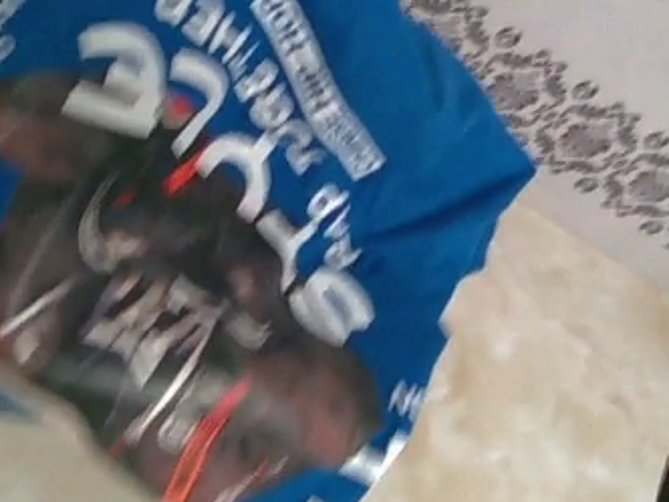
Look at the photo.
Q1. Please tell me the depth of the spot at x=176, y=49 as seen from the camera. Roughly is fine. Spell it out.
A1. Twenty-five centimetres.

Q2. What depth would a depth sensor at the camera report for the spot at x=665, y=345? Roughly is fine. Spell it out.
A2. Fifty-eight centimetres.

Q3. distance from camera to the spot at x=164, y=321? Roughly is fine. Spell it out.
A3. Twenty-five centimetres.

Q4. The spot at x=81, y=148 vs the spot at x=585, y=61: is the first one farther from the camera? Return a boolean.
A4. False

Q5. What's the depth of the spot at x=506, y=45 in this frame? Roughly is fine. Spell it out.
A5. Forty-six centimetres.

